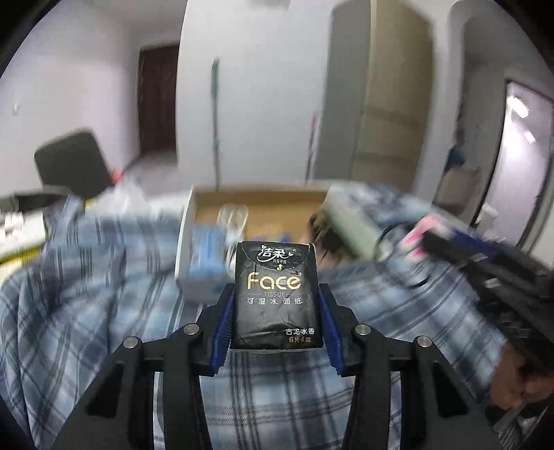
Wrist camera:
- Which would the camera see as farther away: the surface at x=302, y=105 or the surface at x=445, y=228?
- Between the surface at x=302, y=105 and the surface at x=445, y=228, the greater distance from the camera belongs to the surface at x=302, y=105.
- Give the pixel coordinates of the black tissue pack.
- x=275, y=294
